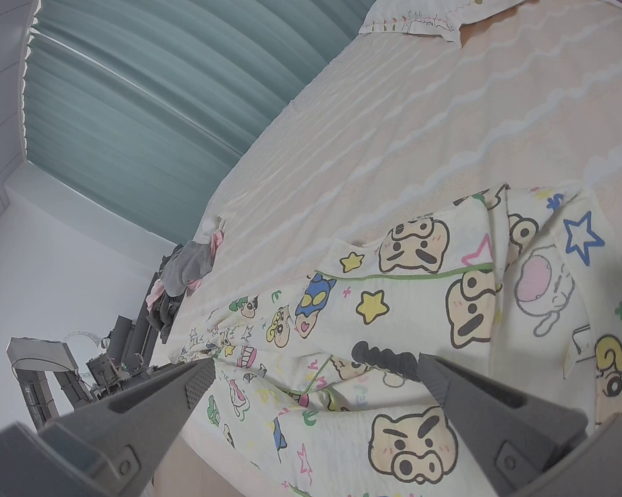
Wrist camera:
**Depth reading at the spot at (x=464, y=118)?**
Roughly 16.5 cm from the viewpoint.

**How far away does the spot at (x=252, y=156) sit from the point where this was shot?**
That's 103.8 cm.

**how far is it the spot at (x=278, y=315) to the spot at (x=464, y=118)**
That's roughly 27.2 cm.

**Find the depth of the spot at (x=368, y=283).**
Roughly 14.5 cm from the viewpoint.

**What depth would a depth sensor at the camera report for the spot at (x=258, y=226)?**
I'd say 43.7 cm.

